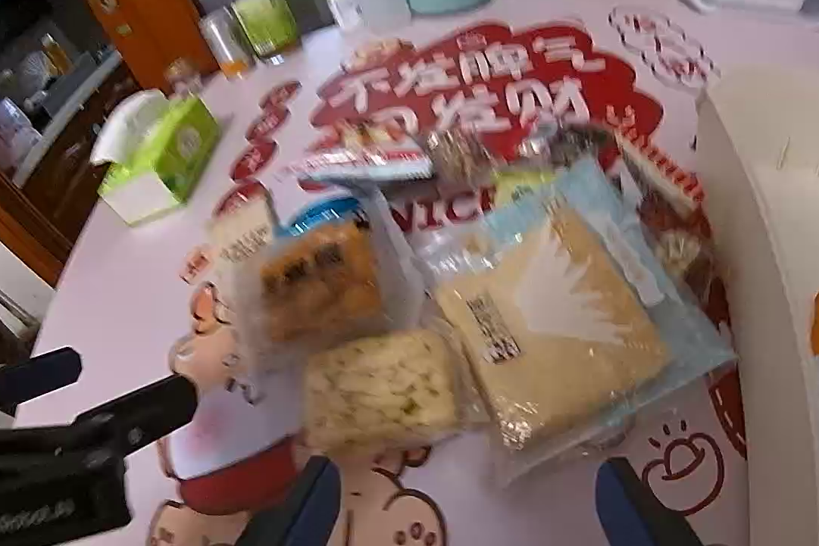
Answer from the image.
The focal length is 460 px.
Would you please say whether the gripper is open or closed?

It is open.

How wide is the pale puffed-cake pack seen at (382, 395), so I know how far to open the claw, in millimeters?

58 mm, roughly.

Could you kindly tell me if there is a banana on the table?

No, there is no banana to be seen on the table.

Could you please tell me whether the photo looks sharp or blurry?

The photo looks somewhat blurry.

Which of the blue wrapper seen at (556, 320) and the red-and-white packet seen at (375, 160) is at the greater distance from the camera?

I think the red-and-white packet.

